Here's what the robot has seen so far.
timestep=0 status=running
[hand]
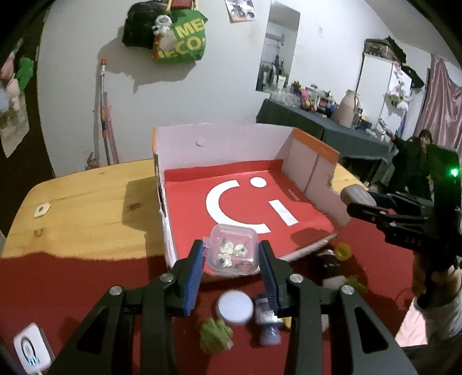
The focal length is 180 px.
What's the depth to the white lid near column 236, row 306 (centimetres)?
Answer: about 16cm
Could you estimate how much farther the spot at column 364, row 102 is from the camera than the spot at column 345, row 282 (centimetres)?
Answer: about 121cm
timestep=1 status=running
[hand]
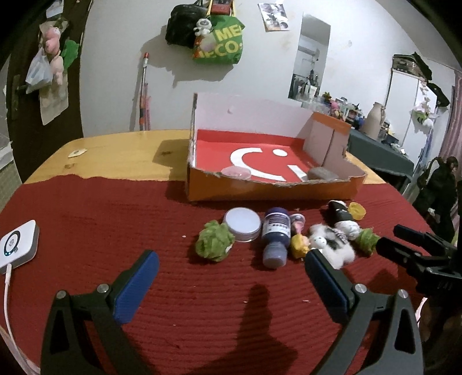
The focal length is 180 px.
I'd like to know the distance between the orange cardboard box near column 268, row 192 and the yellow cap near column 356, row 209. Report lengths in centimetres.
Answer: about 16cm
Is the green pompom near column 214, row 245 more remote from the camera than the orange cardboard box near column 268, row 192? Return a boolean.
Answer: false
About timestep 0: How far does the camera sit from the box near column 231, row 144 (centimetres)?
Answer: about 34cm
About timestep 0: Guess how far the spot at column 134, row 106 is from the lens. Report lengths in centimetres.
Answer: about 110cm
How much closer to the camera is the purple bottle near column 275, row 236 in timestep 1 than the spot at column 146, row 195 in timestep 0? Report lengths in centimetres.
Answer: 15cm
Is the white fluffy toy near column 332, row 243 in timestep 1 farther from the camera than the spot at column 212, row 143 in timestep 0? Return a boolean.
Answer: false
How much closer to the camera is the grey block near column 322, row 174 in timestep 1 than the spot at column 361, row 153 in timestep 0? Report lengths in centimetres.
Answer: 84cm
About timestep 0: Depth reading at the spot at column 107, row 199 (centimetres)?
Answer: about 28cm
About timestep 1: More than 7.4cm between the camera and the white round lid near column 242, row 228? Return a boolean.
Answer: true
